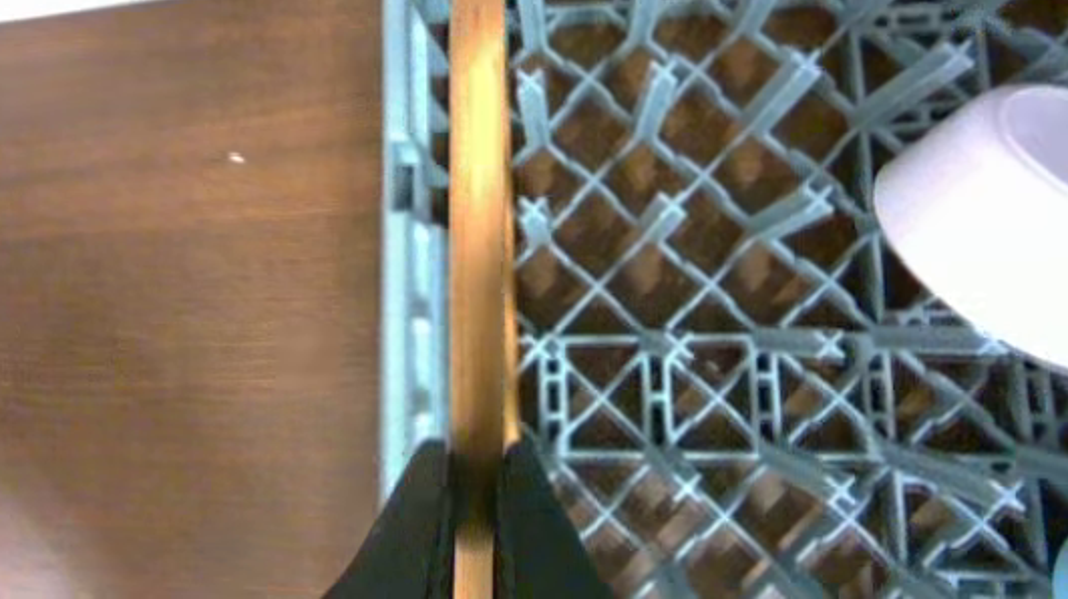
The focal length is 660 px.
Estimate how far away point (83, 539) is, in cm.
37.6
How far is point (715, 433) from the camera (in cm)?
31.6
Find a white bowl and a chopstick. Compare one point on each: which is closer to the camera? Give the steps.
White bowl: at (1012, 218), depth ≈ 22.1 cm
Chopstick: at (475, 179), depth ≈ 8.7 cm
Compare the depths: 8.7 < 22.1
Closer: chopstick
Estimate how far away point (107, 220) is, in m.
0.41
